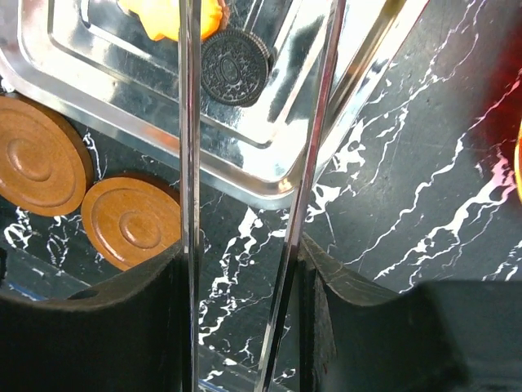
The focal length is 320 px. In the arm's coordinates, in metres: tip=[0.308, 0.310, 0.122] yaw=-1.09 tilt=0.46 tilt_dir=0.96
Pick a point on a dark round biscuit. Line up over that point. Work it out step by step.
Dark round biscuit: pixel (234, 56)
Where the gripper would land: (278, 160)
Offset right in the picture ≈ -0.027 m
Offset up in the picture ≈ 0.071 m
Picture right, in the arm's axes = (cos(yaw), sin(yaw)) = (cos(-1.09), sin(-1.09)) = (0.462, -0.887)
Picture up, in the arm's axes = (-sin(yaw), cos(yaw)) = (0.887, 0.462)
Move = offset right * picture right + offset up * picture up = -0.027 * (0.462, -0.887) + 0.071 * (0.887, 0.462) = (0.051, 0.057) m
Goal = tip + move = (0.308, 0.310) + (0.051, 0.057) = (0.359, 0.367) m
Distance to move = sqrt(0.051^2 + 0.057^2) = 0.076 m
Lined up already (within 0.02 m)? 0.076 >= 0.02, so no
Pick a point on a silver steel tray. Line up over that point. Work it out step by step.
Silver steel tray: pixel (82, 57)
Where the gripper would land: (278, 160)
Offset right in the picture ≈ -0.143 m
Offset up in the picture ≈ 0.068 m
Picture right, in the arm's axes = (cos(yaw), sin(yaw)) = (cos(-1.09), sin(-1.09)) = (0.462, -0.887)
Picture up, in the arm's axes = (-sin(yaw), cos(yaw)) = (0.887, 0.462)
Move = offset right * picture right + offset up * picture up = -0.143 * (0.462, -0.887) + 0.068 * (0.887, 0.462) = (-0.006, 0.158) m
Goal = tip + move = (0.308, 0.310) + (-0.006, 0.158) = (0.302, 0.468) m
Distance to move = sqrt((-0.006)^2 + 0.158^2) = 0.158 m
Lined up already (within 0.02 m)? 0.158 >= 0.02, so no
